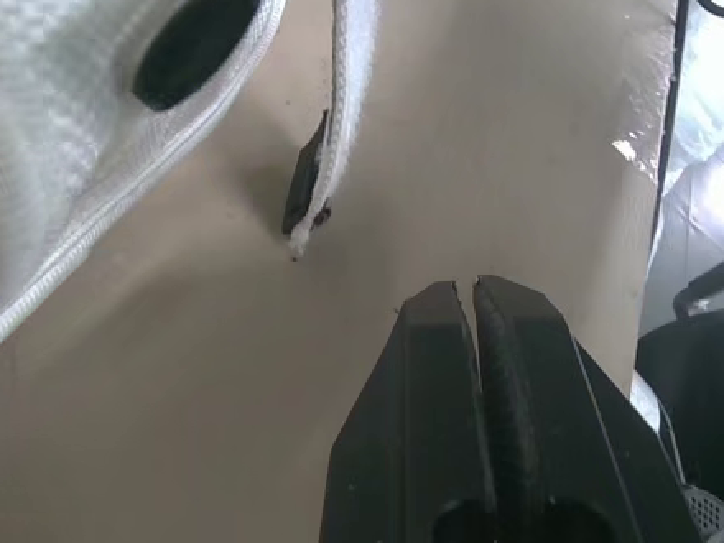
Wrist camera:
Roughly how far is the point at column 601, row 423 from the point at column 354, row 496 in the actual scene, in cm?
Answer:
2.5 centimetres
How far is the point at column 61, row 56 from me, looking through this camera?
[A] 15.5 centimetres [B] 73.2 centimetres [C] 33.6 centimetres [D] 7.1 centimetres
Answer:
[D] 7.1 centimetres
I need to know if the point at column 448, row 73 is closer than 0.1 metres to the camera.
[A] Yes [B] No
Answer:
[B] No
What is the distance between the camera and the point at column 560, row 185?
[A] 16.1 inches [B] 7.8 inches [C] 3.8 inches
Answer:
[B] 7.8 inches
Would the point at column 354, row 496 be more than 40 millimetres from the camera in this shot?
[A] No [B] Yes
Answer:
[B] Yes
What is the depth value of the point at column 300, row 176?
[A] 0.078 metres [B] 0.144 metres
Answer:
[B] 0.144 metres
